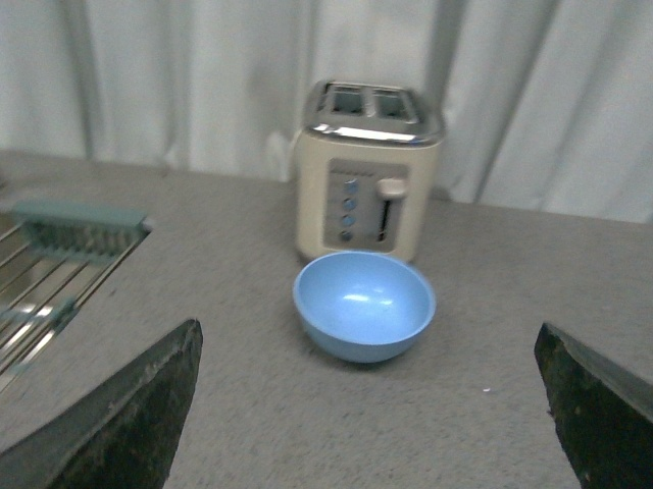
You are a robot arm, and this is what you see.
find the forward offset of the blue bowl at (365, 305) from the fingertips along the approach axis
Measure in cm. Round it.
29 cm

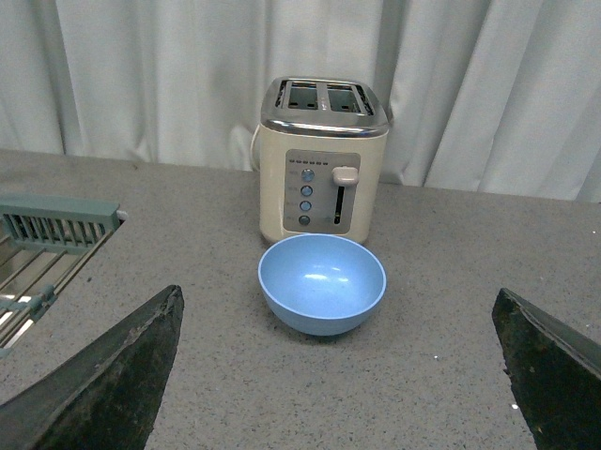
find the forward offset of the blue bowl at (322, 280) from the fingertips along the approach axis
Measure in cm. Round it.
29 cm

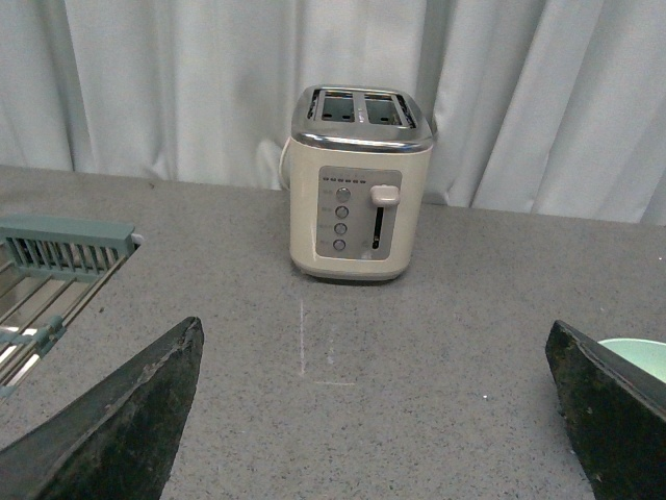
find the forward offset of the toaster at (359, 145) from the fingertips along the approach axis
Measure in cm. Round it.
33 cm

